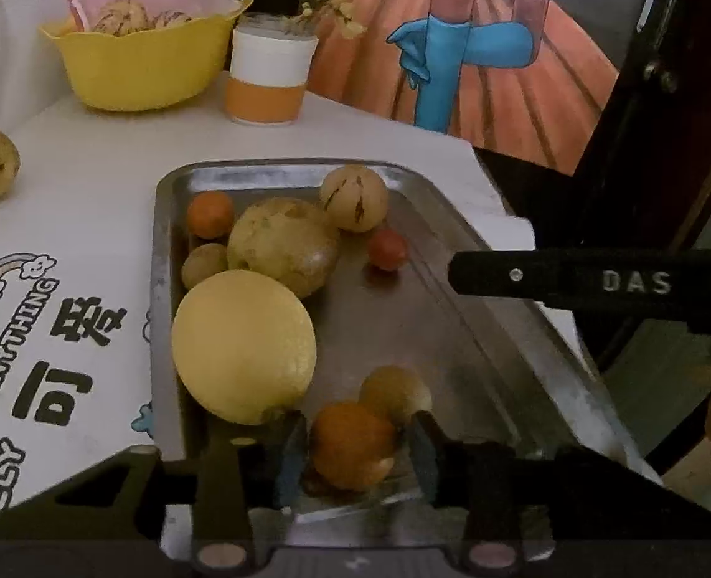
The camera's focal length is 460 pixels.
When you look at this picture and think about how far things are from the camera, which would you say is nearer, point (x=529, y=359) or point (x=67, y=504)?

Point (x=67, y=504), by the look of it.

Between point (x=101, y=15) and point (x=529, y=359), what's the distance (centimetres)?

Somewhere around 42.2cm.

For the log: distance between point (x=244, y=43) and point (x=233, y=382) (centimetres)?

Straight line: 34.8cm.

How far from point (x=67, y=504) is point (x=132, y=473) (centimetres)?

It comes to 1.7cm.

